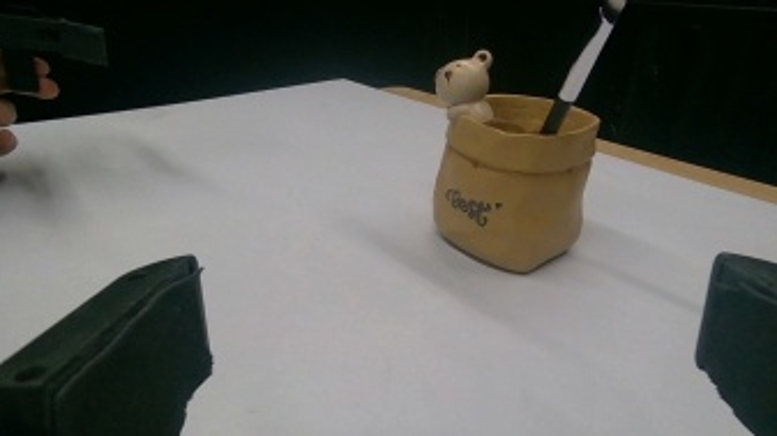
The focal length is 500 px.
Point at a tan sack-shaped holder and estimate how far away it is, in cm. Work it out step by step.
Position in the image: (513, 176)
Opposite edges: (440, 170), (581, 193)
Span in pixels = sqrt((581 - 440)^2 + (193 - 170)^2) = 143 px
Actual span: about 7.6 cm
Depth = focal length * actual span / span in pixels = 500 * 7.6 / 143 = 26.6 cm
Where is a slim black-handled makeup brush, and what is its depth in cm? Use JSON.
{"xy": [614, 3], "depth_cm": 17.5}
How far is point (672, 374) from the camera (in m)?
0.206
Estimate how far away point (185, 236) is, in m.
0.304
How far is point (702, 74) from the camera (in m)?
1.813
